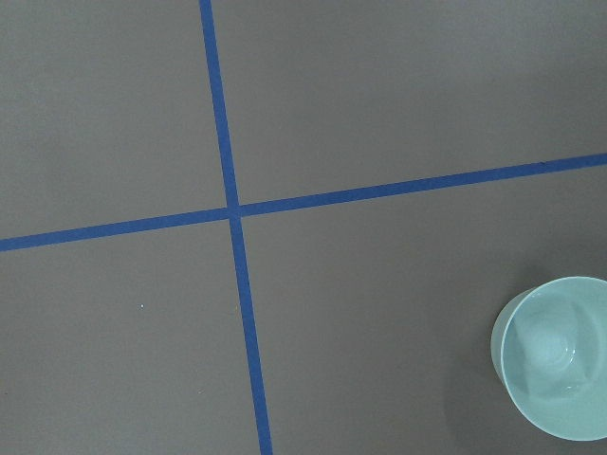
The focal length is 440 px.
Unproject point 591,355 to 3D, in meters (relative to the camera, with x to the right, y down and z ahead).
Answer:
(0.243, 0.107, 0.370)

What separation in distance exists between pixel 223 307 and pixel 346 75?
229 millimetres

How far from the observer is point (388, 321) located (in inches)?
14.81

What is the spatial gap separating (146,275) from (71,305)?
6.9 cm

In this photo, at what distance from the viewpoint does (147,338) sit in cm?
37.5

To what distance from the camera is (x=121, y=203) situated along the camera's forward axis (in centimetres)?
38.0

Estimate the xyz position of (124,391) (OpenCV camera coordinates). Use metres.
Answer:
(-0.151, 0.138, 0.372)

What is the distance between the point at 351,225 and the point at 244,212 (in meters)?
0.093

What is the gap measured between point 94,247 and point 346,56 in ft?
0.904

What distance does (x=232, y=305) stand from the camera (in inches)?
14.81

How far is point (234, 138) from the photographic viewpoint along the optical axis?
1.259 feet

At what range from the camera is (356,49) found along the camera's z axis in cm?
38.8

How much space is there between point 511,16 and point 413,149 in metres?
0.150

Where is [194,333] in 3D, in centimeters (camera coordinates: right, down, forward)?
(-9.2, 8.8, 37.5)

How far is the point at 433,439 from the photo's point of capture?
0.371m

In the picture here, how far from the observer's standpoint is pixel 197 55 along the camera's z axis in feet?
1.270

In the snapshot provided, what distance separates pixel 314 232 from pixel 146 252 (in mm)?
145

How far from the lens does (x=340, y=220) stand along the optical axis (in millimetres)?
381
